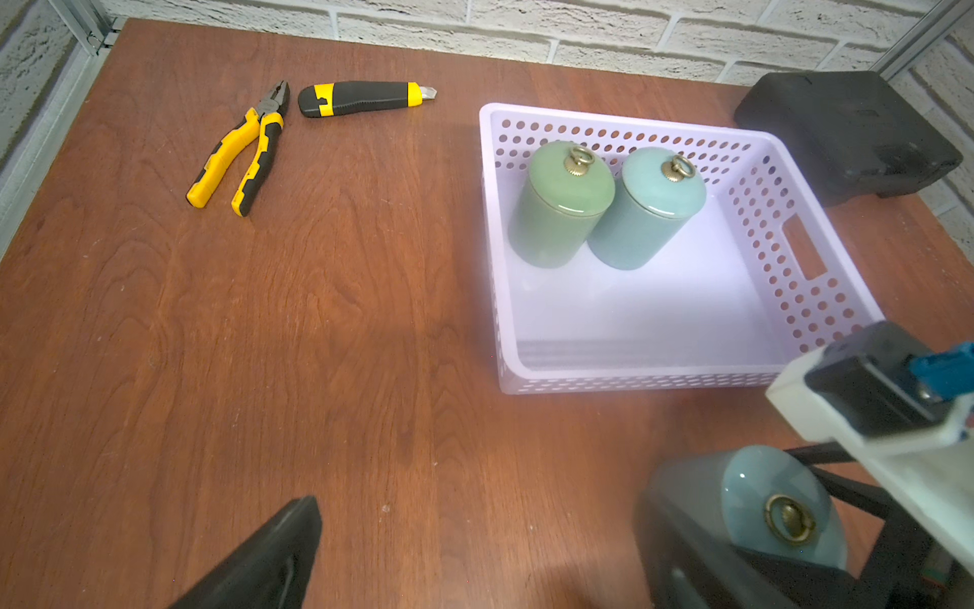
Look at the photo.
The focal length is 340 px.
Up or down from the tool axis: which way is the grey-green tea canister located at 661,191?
up
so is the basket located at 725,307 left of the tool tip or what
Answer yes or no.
No.
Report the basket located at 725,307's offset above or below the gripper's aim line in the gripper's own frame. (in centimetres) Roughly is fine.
down: 8
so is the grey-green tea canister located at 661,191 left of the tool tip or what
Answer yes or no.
No.
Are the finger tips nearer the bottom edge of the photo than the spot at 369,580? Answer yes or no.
No.
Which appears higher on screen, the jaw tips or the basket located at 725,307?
The basket located at 725,307.
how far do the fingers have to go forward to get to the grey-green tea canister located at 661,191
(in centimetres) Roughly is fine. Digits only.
25
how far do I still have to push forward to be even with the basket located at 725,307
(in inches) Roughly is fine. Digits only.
11
